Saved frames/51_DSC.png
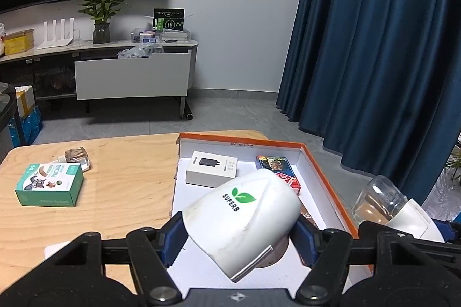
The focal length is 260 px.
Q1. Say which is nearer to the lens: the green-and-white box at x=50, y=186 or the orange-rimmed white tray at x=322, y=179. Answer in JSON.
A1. {"answer": "green-and-white box"}

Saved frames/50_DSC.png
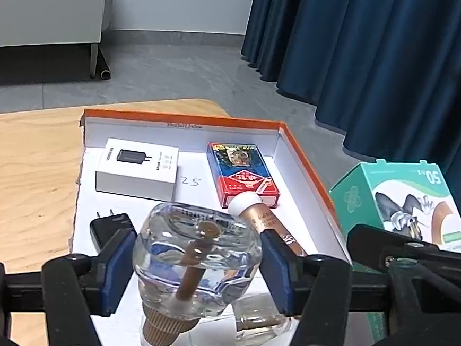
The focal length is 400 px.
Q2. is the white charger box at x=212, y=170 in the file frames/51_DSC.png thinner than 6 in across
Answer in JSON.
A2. {"answer": true}

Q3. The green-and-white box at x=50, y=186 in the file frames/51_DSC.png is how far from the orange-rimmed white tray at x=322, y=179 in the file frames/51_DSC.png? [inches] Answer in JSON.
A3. {"answer_in": 16.3}

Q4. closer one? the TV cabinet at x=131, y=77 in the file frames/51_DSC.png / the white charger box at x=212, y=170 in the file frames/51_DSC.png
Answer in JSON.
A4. {"answer": "white charger box"}

